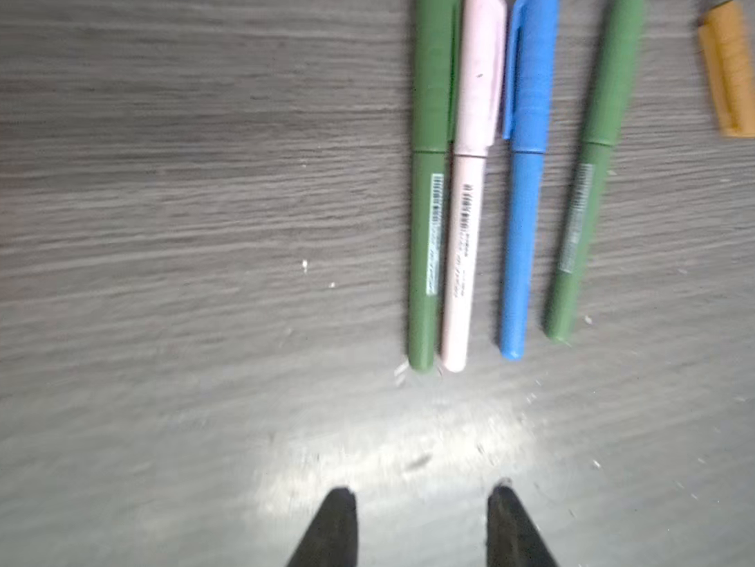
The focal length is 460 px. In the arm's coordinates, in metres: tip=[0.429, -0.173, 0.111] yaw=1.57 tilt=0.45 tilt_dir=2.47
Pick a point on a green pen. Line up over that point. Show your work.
Green pen: pixel (618, 55)
Where the gripper would land: (342, 363)
Offset right in the image ~ 0.110 m
Offset up in the image ~ 0.113 m
Image right, in the arm's axes = (cos(yaw), sin(yaw)) = (cos(1.57), sin(1.57)) = (0.001, 1.000)
Image up, in the arm's axes = (-sin(yaw), cos(yaw)) = (-1.000, 0.001)
Move = offset right * image right + offset up * image up = 0.110 * (0.001, 1.000) + 0.113 * (-1.000, 0.001) = (-0.113, 0.110) m
New position = tip + move = (0.429, -0.173) + (-0.113, 0.110) = (0.316, -0.063) m
Distance to move = sqrt((-0.113)**2 + 0.110**2) = 0.158 m
Lined up before the move (within 0.02 m)? 0.158 >= 0.02, so no
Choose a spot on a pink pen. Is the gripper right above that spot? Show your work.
Pink pen: pixel (485, 3)
Where the gripper would land: (342, 363)
Offset right in the image ~ 0.051 m
Offset up in the image ~ 0.125 m
Image right, in the arm's axes = (cos(yaw), sin(yaw)) = (cos(1.57), sin(1.57)) = (0.001, 1.000)
Image up, in the arm's axes = (-sin(yaw), cos(yaw)) = (-1.000, 0.001)
Move = offset right * image right + offset up * image up = 0.051 * (0.001, 1.000) + 0.125 * (-1.000, 0.001) = (-0.125, 0.051) m
New position = tip + move = (0.429, -0.173) + (-0.125, 0.051) = (0.304, -0.122) m
Distance to move = sqrt((-0.125)**2 + 0.051**2) = 0.135 m
Lined up (within 0.02 m)? 0.135 >= 0.02, so no
